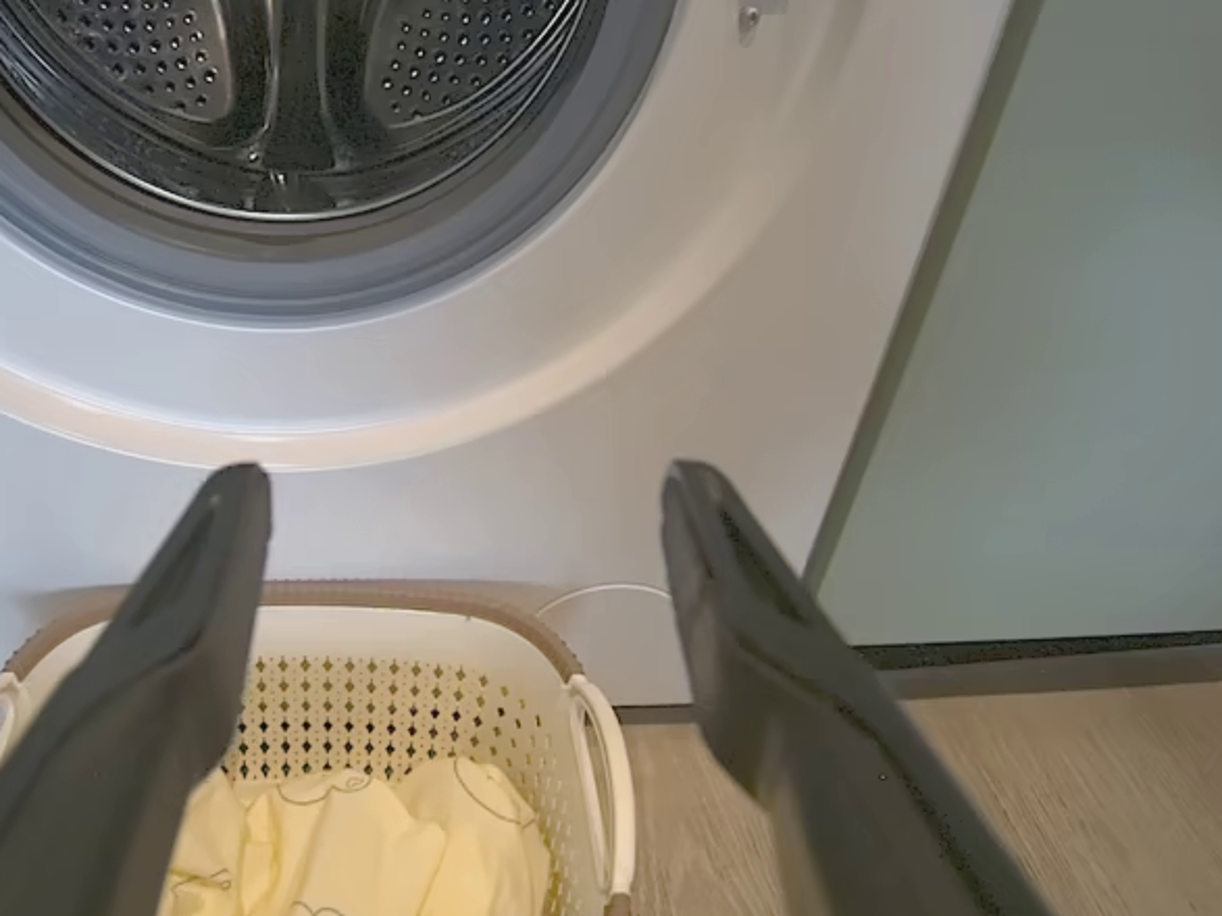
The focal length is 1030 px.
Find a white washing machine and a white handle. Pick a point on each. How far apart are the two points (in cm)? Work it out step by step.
White washing machine: pixel (125, 246), depth ≈ 45.5 cm
White handle: pixel (606, 777), depth ≈ 44.9 cm
Gap in the image plane ≈ 31.6 cm
Depth gap = 45.5 - 44.9 = 0.6 cm
Total distance = √(gap in the image plane² + depth gap²) = √(31.6² + 0.6²) = 31.6 cm
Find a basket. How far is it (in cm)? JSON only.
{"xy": [402, 679], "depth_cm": 57.0}
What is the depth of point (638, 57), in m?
0.419
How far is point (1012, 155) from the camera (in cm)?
44.0
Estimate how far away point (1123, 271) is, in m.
0.483
